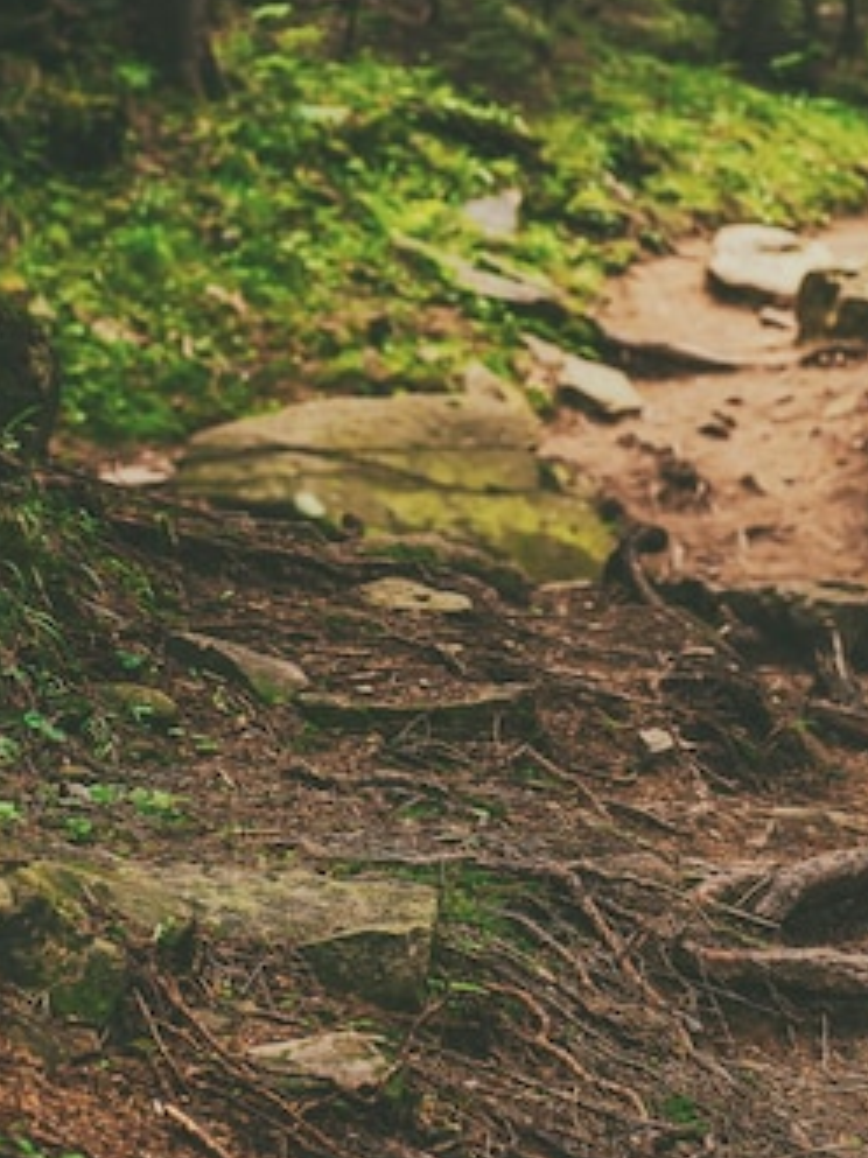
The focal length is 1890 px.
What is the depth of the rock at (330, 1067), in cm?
348.8
